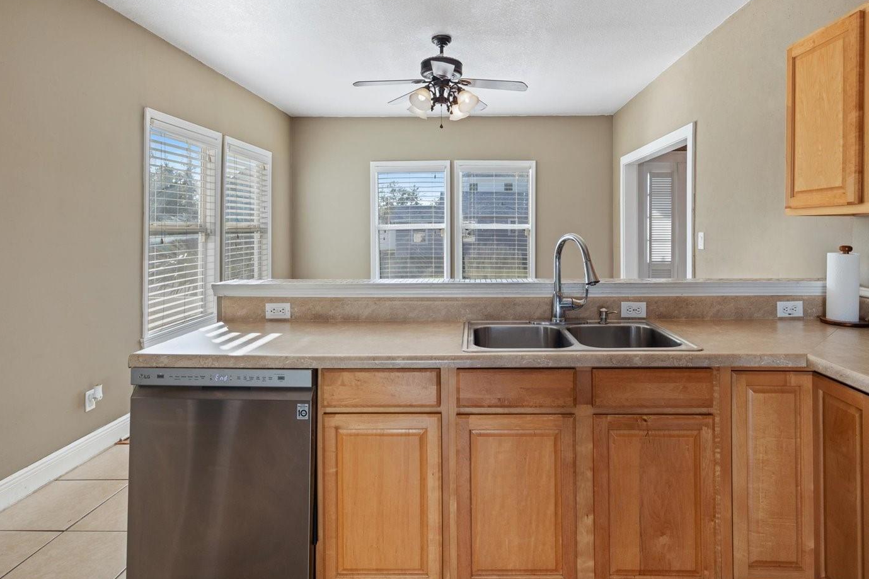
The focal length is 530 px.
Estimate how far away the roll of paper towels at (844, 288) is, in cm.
215.2
